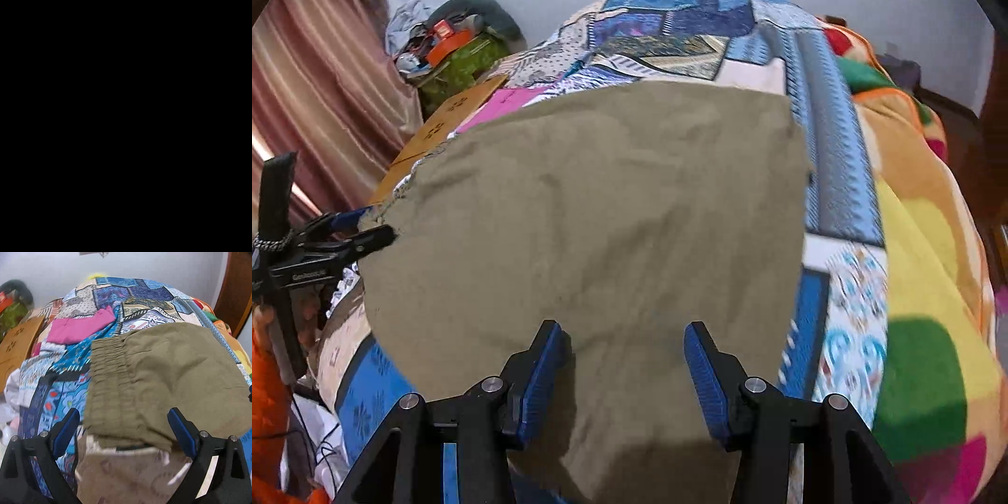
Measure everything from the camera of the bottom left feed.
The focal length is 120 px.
- How much is the distance from the folded olive-green cotton pants at 162,376 to the pink folded cloth at 79,327?
- 13.8 inches.
- The surface at 75,438: less than 11 inches from camera?
- Yes.
- Does the camera see the folded olive-green cotton pants at 162,376 from a shorter distance than the pink folded cloth at 79,327?
- Yes.
- Which is the more faraway one, the surface at 81,374 or the surface at 115,318?
- The surface at 115,318.
- Less than 8.9 inches from the camera: is that where the surface at 96,422 is?
- Yes.
- Which is at less depth: the surface at 118,367 or the surface at 160,422?
- The surface at 160,422.
